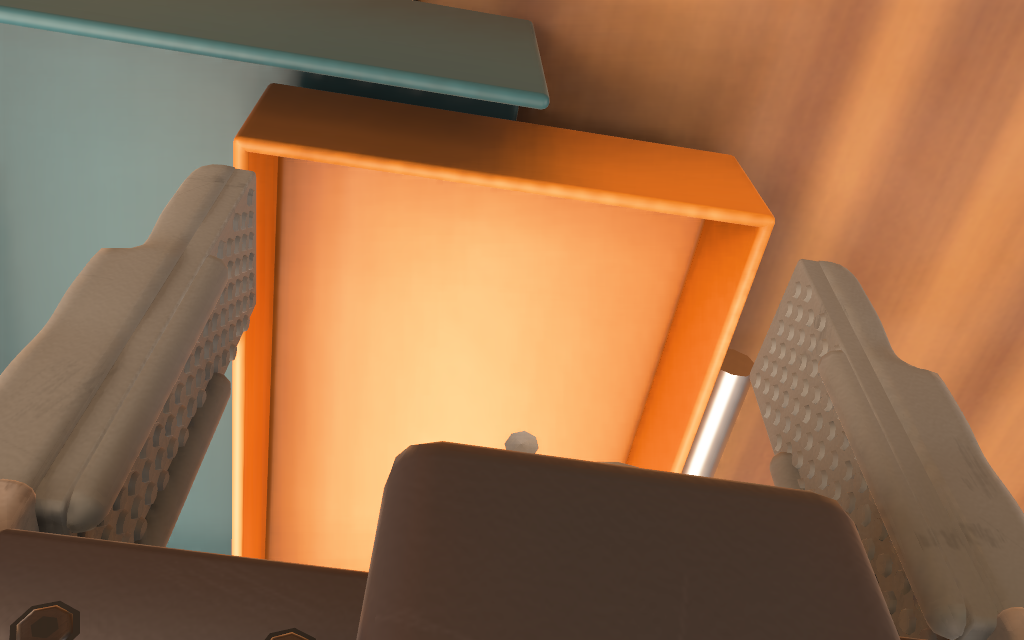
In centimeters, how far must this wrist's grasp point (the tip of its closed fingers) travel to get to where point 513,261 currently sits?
5.9

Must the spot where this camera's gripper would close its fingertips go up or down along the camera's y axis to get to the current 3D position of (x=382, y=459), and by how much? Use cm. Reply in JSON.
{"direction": "down", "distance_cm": 4.8}

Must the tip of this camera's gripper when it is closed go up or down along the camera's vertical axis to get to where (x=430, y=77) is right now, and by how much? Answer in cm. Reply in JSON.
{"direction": "up", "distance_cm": 3.5}

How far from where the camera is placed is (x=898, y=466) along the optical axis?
0.368 feet

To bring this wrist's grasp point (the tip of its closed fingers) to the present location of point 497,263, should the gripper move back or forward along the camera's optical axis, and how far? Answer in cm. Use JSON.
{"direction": "forward", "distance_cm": 5.9}

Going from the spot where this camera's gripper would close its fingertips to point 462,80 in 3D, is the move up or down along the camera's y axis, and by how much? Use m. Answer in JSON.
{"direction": "up", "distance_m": 0.035}

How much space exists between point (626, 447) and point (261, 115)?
0.452 feet

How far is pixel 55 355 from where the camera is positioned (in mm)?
101

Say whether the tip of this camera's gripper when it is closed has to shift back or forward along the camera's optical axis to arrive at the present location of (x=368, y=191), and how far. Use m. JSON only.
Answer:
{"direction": "forward", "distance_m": 0.047}

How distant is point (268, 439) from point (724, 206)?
0.144 m

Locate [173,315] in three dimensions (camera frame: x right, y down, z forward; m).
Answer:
(-0.044, -0.001, 0.112)

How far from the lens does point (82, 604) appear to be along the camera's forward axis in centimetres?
6.6

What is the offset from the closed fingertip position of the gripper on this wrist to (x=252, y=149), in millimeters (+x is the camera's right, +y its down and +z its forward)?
(-51, -26, 8)

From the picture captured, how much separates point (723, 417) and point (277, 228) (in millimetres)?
119

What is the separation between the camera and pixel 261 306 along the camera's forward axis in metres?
0.206

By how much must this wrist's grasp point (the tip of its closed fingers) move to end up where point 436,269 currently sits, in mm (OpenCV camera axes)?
(-21, -5, 59)

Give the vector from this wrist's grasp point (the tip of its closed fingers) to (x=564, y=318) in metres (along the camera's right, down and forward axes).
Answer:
(0.012, 0.007, 0.069)

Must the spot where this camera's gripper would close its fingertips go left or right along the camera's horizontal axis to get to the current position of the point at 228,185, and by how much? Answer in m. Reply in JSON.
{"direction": "left", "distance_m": 0.047}

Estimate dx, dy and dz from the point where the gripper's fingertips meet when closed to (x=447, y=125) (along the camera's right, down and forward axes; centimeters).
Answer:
(-1.6, -3.5, 3.2)

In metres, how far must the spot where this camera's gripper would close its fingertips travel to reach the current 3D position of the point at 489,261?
0.059
